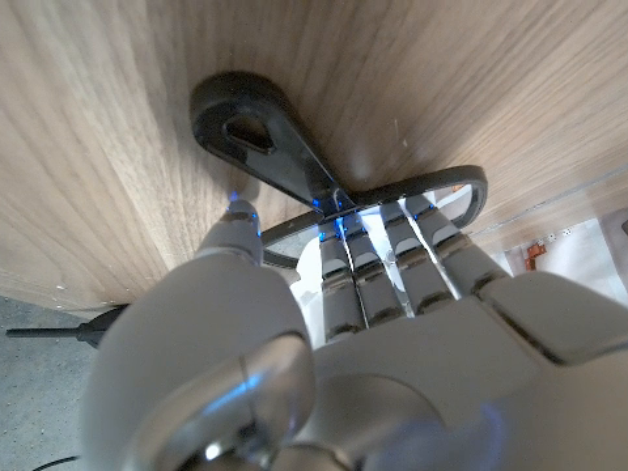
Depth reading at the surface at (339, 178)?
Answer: 0.138 meters
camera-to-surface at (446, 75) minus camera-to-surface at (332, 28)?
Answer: 0.020 meters
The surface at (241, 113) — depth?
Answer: 0.091 meters
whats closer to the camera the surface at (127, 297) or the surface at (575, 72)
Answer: the surface at (575, 72)
